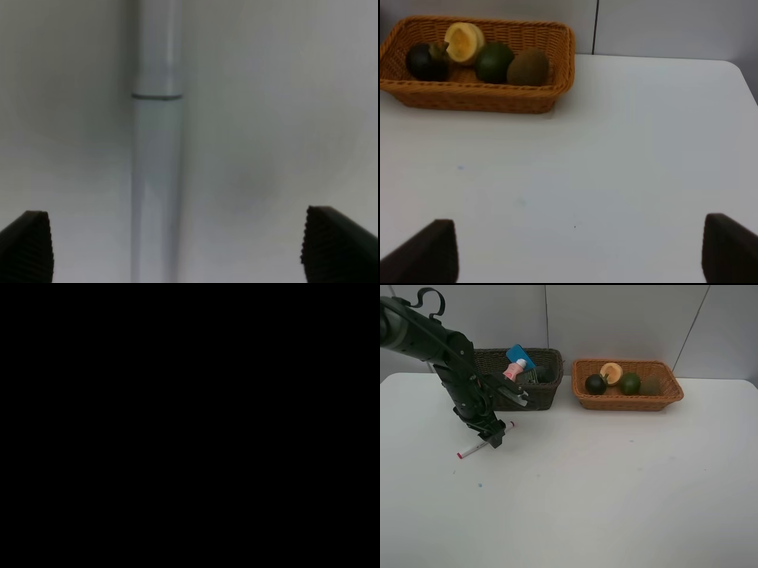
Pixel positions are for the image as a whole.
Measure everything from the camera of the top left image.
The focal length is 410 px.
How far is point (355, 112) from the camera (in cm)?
12.8
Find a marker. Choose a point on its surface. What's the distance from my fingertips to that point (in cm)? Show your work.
Where the fingertips would meet: pixel (176, 222), depth ≈ 12.4 cm
Marker: pixel (158, 93), depth ≈ 13.0 cm
Forward = object depth − fingertip depth = 13.0 − 12.4 = 0.6 cm
Right of the fingertips ≈ -0.6 cm
Down from the fingertips ≈ -3.9 cm
Straight-line distance = √(forward² + right² + down²) = √(0.6² + (-0.6)² + (-3.9)²) = 4.0 cm
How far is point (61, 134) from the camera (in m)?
0.138
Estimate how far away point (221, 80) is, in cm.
12.9
